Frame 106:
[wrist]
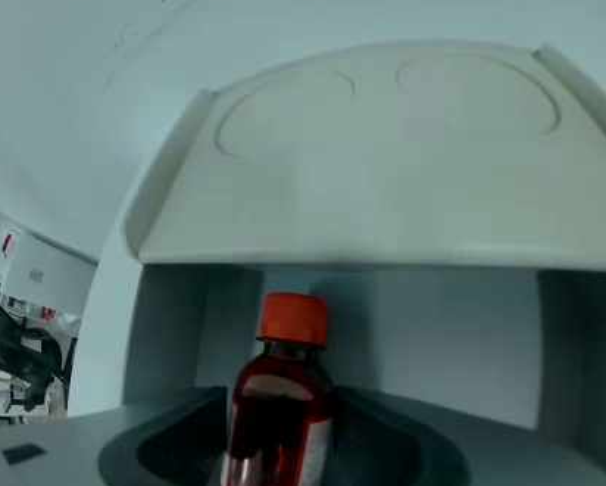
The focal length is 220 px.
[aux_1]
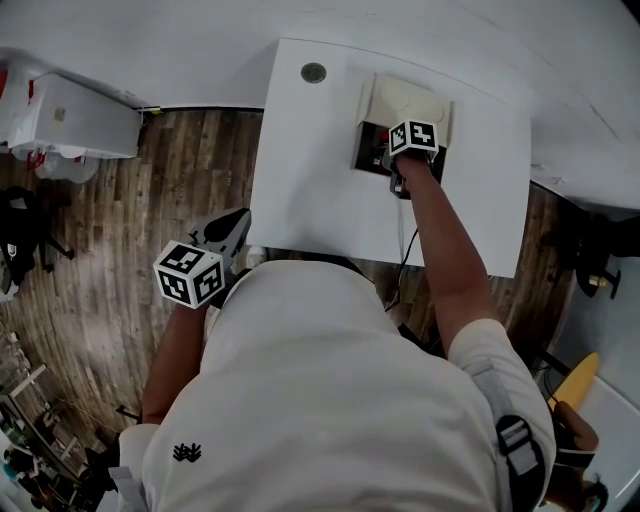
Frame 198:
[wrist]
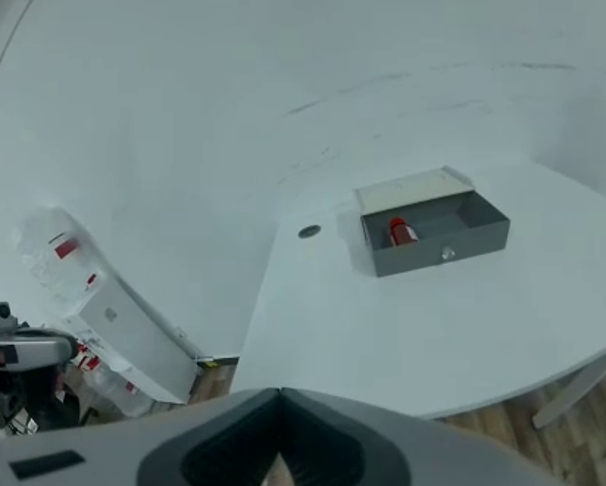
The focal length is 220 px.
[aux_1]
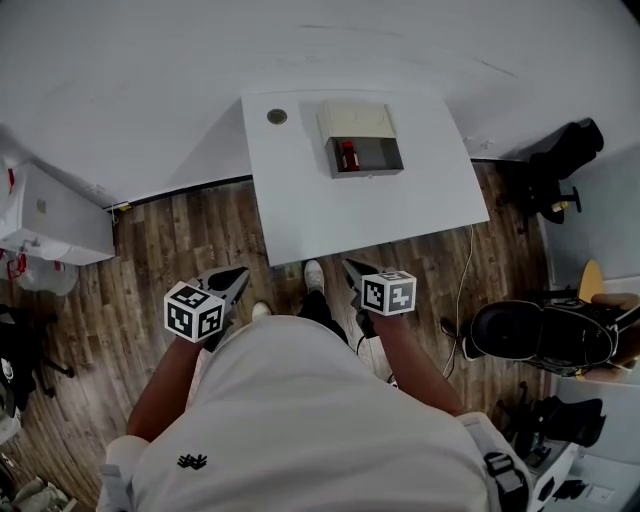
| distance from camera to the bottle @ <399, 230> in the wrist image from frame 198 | 0.392 m |
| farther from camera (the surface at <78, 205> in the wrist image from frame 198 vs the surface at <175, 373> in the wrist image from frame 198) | the surface at <175, 373> in the wrist image from frame 198 |
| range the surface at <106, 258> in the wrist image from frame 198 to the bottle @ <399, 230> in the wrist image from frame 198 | 1.180 m |
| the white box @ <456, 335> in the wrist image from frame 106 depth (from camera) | 0.090 m |
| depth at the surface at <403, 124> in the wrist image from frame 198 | 0.559 m |
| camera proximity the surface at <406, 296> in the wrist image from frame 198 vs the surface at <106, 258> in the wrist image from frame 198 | the surface at <406, 296> in the wrist image from frame 198 |
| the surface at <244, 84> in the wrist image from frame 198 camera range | 0.535 m |
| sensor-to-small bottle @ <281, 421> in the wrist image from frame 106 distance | 0.066 m |
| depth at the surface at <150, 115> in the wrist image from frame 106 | 0.260 m |
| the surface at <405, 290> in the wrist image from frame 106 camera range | 0.107 m |
